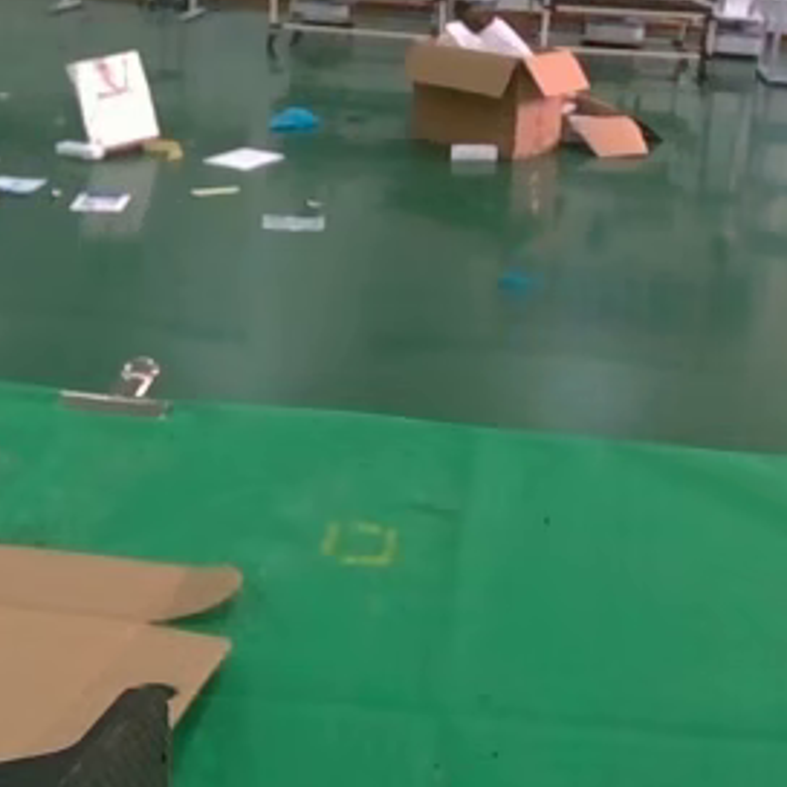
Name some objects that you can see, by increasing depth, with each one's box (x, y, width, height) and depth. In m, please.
1. red and white poster board: [67, 52, 92, 101], 3.978 m
2. brown cardboard box: [405, 41, 182, 118], 4.303 m

